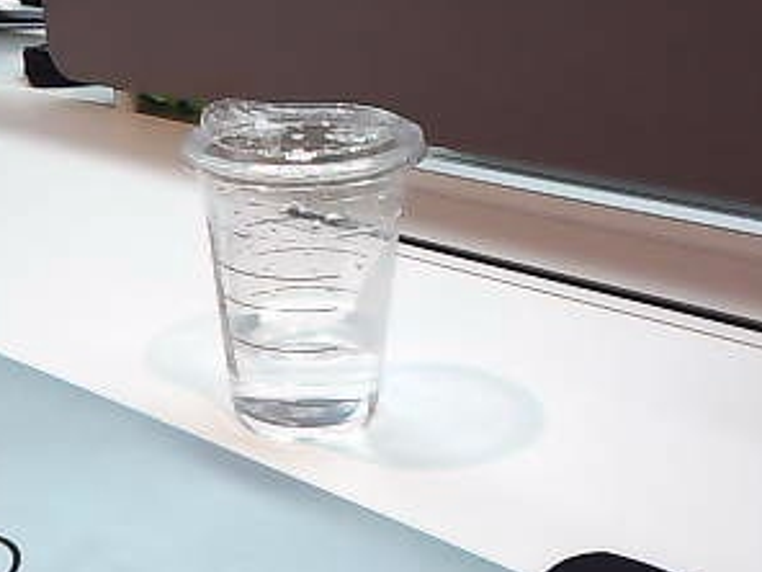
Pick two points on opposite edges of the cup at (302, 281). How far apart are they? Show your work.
Actual size ≈ 13.6 cm
Edges: (298, 434), (307, 104)
Size in pixels = √((307 - 298)² + (434 - 104)²) = 330 px
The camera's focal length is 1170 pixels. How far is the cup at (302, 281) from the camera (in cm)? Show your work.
Distance = focal length · actual size / size in pixels = 1170 · 13.6 / 330 = 48.2 cm
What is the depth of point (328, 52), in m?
0.862
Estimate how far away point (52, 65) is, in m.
1.136
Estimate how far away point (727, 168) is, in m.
0.683
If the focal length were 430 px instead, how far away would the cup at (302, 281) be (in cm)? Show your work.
Distance = focal length · actual size / size in pixels = 430 · 13.6 / 330 = 17.7 cm
